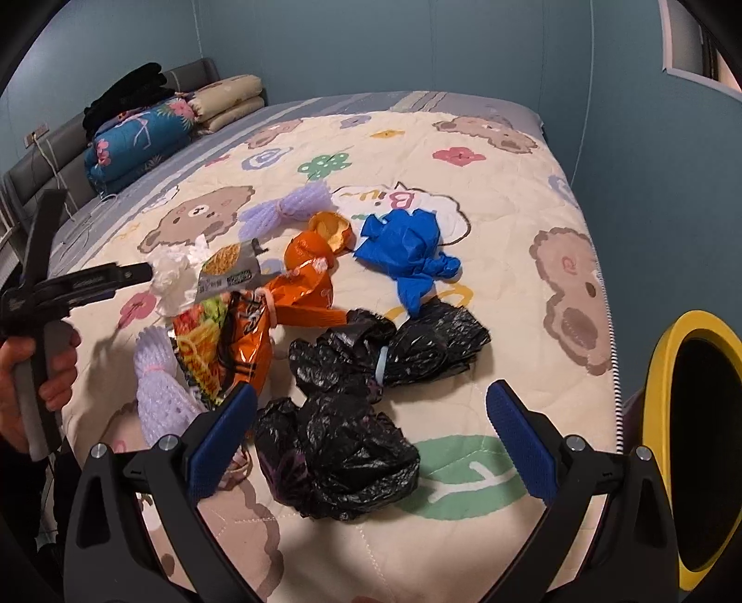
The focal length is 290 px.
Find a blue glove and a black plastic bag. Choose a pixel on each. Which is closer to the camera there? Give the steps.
Blue glove: pixel (408, 250), depth ≈ 23.9 cm
Black plastic bag: pixel (338, 449), depth ≈ 10.7 cm
Compare the depths: 10.7 < 23.9
Closer to the camera: black plastic bag
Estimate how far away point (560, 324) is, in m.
0.187
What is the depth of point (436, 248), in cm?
25.5
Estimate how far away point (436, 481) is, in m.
0.132
